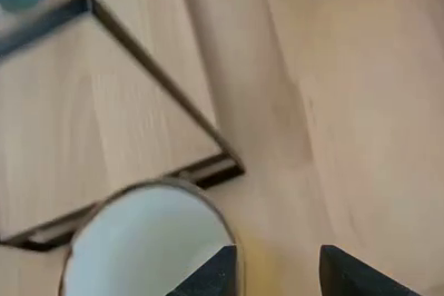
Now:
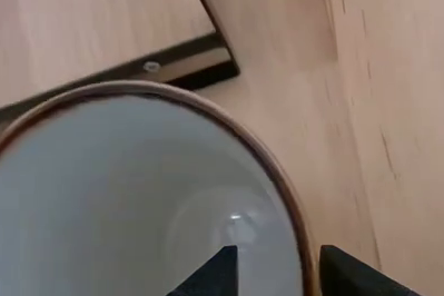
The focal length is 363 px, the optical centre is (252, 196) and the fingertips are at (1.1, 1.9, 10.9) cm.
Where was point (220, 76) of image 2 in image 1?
[229, 175]
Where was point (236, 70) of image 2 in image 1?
[241, 171]
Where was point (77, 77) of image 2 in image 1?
[136, 182]
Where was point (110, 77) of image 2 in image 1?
[153, 179]
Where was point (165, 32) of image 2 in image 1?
[192, 153]
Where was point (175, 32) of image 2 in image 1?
[198, 153]
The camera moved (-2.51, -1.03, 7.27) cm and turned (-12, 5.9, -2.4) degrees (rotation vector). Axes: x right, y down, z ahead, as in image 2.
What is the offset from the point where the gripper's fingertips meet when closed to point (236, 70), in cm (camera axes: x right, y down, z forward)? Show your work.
Match in image 1: (241, 171)
Lens distortion: small
Corrected for the turn = (241, 171) rotated by (12, -5.9, 2.4) degrees = (205, 90)
Parallax in x = 205 - 236 = -31 px
Pixels from centre = 205 - 252 = -47 px
Depth = (focal length * move right - pixels from centre * move ahead) / parallax = (363 * (-2.51) - (-47) * 7.27) / (-31) = (-911.13 - (-341.69)) / (-31) = -569.44 / (-31) = 18.4 cm
Right of the camera = (x - centre x) * depth / focal length = (236 - 252) * 18.4 / 363 = -0.8 cm
Down from the camera = (y - centre y) * depth / focal length = (70 - 196) * 18.4 / 363 = -6.4 cm
Offset = (right, down, depth) - fingertips = (-0.8, -6.4, 18.4) - (1.1, 1.9, 10.9) = (-1.9, -8.3, 7.5) cm
Between the fingers? no
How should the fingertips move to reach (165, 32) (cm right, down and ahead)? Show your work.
Match in image 1: (192, 153)
Lens distortion: small
Corrected for the turn = (192, 153) rotated by (12, -5.9, 2.4) degrees = (152, 67)
Parallax in y = 67 - 32 = 35 px
Pixels from centre = 67 - 196 = -129 px
Depth = (focal length * move down - pixels from centre * move ahead) / parallax = (363 * (-1.03) - (-129) * 7.27) / 35 = (-373.89 - (-937.83)) / 35 = 563.94 / 35 = 16.1 cm
Right of the camera = (x - centre x) * depth / focal length = (165 - 252) * 16.1 / 363 = -3.9 cm
Down from the camera = (y - centre y) * depth / focal length = (32 - 196) * 16.1 / 363 = -7.3 cm
Offset = (right, down, depth) - fingertips = (-3.9, -7.3, 16.1) - (1.1, 1.9, 10.9) = (-5.0, -9.2, 5.2) cm
Between the fingers? no
